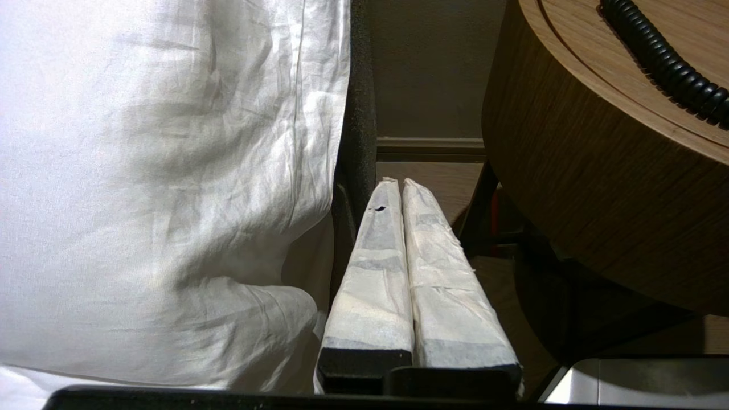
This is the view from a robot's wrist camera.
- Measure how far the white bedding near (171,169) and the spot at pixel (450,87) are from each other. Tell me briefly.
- roughly 675 mm
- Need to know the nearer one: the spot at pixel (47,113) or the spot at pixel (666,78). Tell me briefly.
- The spot at pixel (47,113), it seems.
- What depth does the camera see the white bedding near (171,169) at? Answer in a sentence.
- The depth is 174 mm.
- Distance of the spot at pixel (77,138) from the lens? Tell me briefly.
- 155 mm, roughly.
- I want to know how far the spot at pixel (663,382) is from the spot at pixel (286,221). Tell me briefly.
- Looks like 468 mm.
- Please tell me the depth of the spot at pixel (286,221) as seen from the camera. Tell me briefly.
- About 232 mm.
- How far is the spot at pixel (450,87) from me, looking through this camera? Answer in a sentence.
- That's 754 mm.
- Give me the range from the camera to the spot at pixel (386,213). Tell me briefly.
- 114 mm, roughly.
